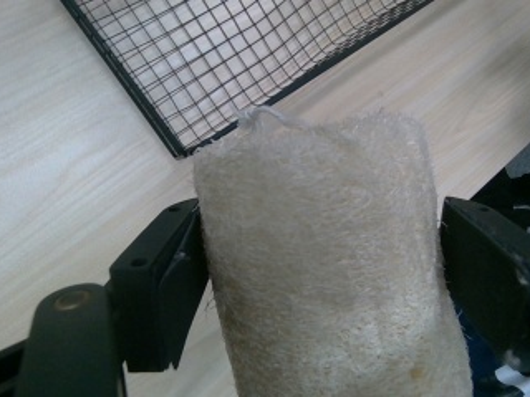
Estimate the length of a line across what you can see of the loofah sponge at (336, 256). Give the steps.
True size ≈ 5.4 cm
Edge pixels: (212, 279), (437, 239)
Size in the image = √((437 - 212)² + (279 - 239)²) = 229 px
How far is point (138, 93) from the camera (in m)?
0.255
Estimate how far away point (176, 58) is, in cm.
26.8
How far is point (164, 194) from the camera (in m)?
0.273
